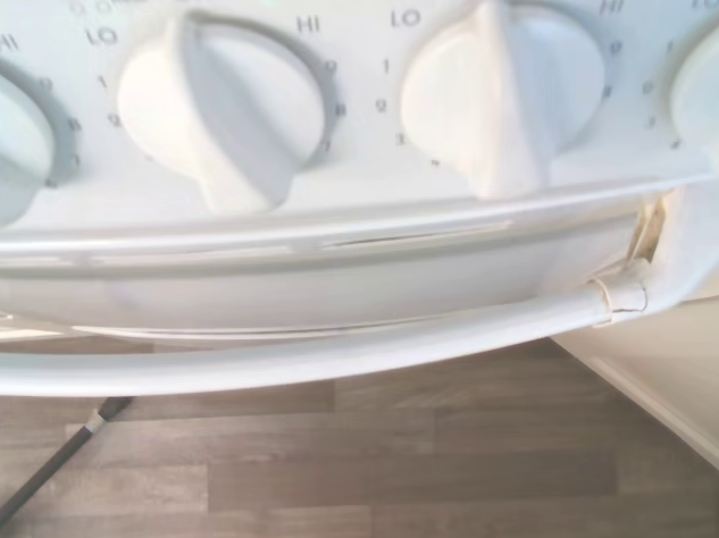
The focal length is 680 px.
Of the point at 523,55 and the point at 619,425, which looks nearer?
the point at 523,55

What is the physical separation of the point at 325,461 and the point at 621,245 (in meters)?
0.816

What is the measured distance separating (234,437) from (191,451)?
0.067 metres

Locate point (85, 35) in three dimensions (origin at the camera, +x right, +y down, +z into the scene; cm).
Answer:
(-6.2, -5.3, 15.6)

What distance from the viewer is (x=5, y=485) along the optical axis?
1.028 m

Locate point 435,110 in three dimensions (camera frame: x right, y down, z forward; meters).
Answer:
(0.019, -0.039, 0.167)

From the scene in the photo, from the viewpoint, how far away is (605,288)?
0.822ft

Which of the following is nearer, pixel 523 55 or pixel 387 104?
pixel 523 55

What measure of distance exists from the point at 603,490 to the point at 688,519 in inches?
4.99

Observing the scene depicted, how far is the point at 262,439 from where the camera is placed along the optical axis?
1020mm

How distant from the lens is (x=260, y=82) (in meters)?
0.158

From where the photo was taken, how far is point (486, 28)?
5.95 inches

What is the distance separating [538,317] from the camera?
248mm

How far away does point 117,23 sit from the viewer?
0.153 meters

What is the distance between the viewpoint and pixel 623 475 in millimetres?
993

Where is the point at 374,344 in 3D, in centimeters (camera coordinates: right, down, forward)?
(0.5, 2.8, 24.7)

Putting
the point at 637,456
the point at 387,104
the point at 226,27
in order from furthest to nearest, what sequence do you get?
the point at 637,456 > the point at 387,104 > the point at 226,27

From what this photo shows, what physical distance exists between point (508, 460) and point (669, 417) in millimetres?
263

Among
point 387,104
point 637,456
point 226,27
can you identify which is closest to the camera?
point 226,27

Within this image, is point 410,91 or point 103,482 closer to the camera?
point 410,91

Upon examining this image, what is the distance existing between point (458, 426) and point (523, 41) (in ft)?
2.991

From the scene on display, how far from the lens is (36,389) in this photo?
0.250m

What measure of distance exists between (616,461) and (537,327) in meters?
0.850
